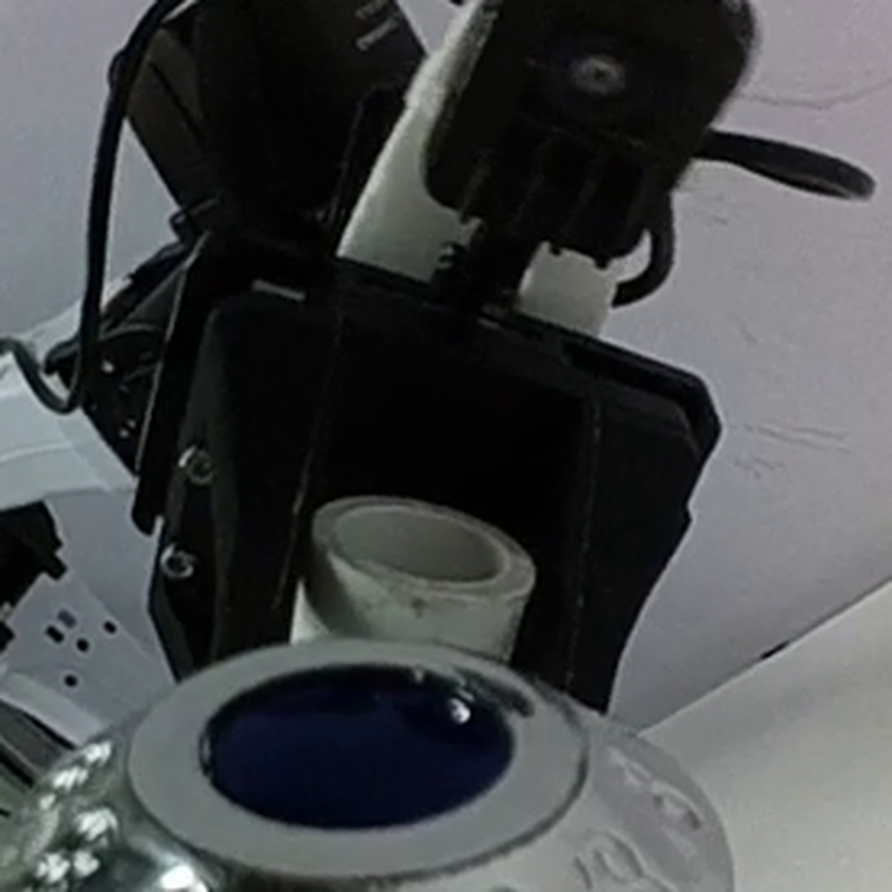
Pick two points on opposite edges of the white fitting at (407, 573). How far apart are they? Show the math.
True size ~ 3.2 cm
Edges: (308, 565), (532, 585)
Apparent size = sqrt((532 - 308)**2 + (585 - 565)**2) = 225 px
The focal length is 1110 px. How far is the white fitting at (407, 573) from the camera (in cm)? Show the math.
Depth = focal length * true size / apparent size = 1110 * 3.2 / 225 = 15.8 cm
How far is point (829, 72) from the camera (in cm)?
51.1
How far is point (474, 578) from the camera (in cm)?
15.6
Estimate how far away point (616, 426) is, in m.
0.17
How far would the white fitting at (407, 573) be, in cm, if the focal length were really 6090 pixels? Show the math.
Depth = focal length * true size / apparent size = 6090 * 3.2 / 225 = 86.6 cm
